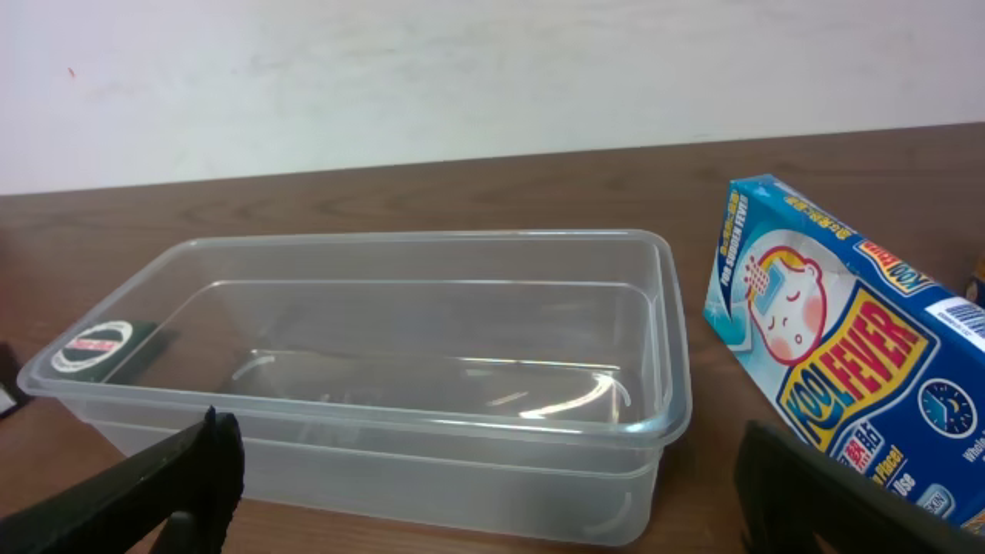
1. Sideways distance, fingertips to the blue Kool Fever carton at column 853, row 339 in mm? Return JSON. Use signs: + is right.
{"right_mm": 160}
2. How far should I advance the hand so its fingertips are level with the blue Kool Fever carton at column 853, row 339 in mm? Return JSON.
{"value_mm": 115}
